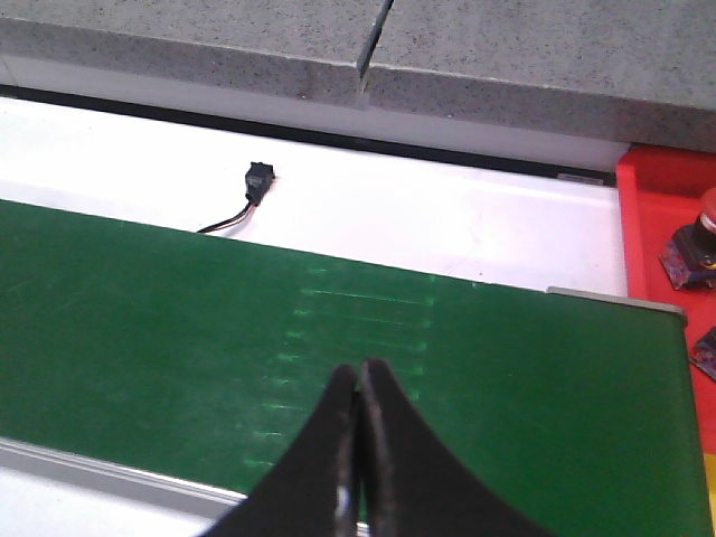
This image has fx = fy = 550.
the surface at <633, 327> depth from viewpoint = 0.312 metres
the surface at <350, 493> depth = 0.070 metres
Distance (the surface at <48, 21>, the surface at <350, 493>) = 0.535 metres
the surface at <578, 219> distance from lens = 0.452 metres
measured depth of the surface at <519, 440> = 0.275 metres
the surface at <48, 21> camera depth = 0.476 metres
the surface at <578, 452> z distance from camera = 0.271 metres
the surface at <477, 344> depth estimate = 0.307 metres
